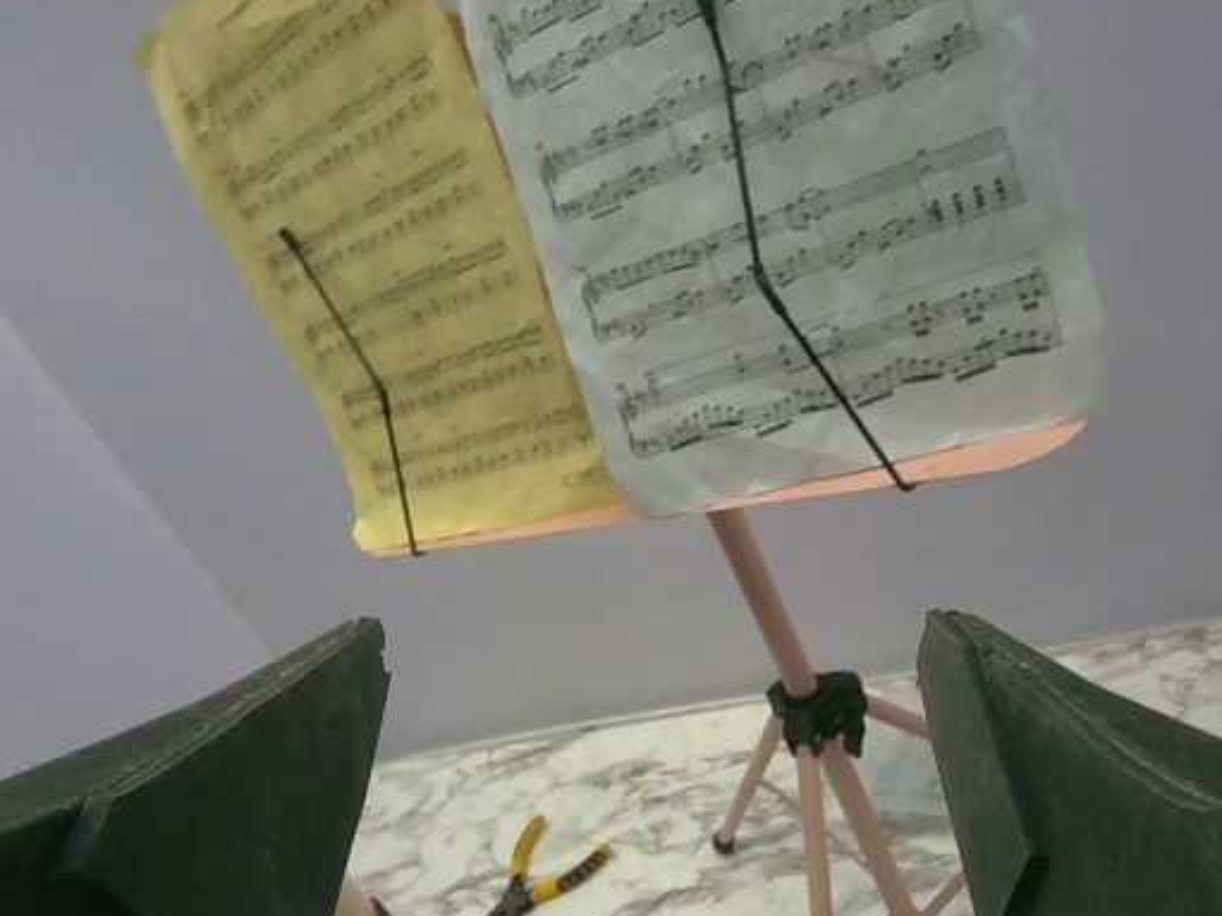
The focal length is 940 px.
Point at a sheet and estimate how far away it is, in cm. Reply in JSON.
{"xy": [917, 221], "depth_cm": 33.1}
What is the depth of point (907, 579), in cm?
90.1
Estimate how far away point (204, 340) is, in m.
0.933
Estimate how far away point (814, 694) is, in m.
0.555
